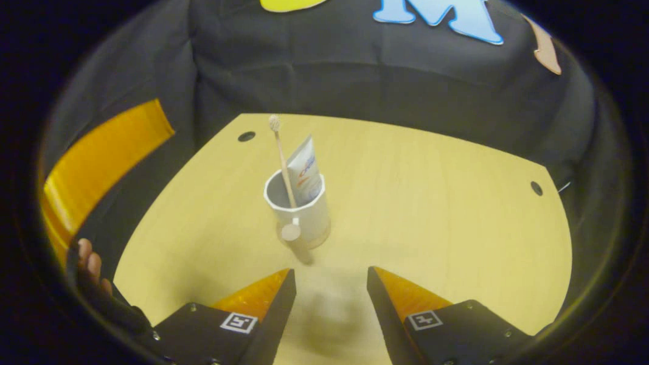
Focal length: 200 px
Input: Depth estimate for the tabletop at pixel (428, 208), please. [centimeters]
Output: 30.4 centimeters
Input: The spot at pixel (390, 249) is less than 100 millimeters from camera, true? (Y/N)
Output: N
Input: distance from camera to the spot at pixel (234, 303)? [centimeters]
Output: 8.4 centimeters
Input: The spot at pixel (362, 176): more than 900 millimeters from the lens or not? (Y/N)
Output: N
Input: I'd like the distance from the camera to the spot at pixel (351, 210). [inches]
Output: 12.4 inches
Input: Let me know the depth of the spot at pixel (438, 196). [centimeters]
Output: 32.1 centimeters
